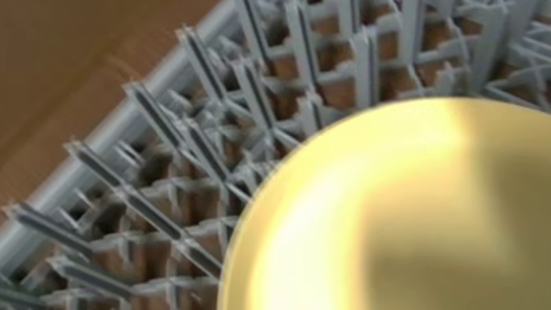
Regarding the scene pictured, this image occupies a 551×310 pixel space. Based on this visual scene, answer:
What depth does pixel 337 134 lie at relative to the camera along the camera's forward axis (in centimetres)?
21.8

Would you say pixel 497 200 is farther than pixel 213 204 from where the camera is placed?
No

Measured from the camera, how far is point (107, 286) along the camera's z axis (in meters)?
0.27

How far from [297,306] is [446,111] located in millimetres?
117

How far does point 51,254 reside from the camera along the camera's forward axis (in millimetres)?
332

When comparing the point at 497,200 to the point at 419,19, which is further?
the point at 419,19

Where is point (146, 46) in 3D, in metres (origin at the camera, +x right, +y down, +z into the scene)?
(-0.129, -0.107, 0.433)

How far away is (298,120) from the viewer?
1.081 ft

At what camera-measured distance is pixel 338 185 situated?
0.740 ft

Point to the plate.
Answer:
(458, 266)

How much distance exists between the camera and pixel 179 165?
337 mm

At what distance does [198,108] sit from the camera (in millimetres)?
362

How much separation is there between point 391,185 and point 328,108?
0.11 meters

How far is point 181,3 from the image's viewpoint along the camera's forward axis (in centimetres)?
45.2

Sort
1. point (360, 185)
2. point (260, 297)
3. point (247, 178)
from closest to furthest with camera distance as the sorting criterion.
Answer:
point (260, 297), point (360, 185), point (247, 178)

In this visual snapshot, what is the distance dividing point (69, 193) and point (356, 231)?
0.24 m

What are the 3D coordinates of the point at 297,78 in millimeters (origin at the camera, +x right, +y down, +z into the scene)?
(17, -61, 361)

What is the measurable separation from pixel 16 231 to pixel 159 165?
0.12 metres
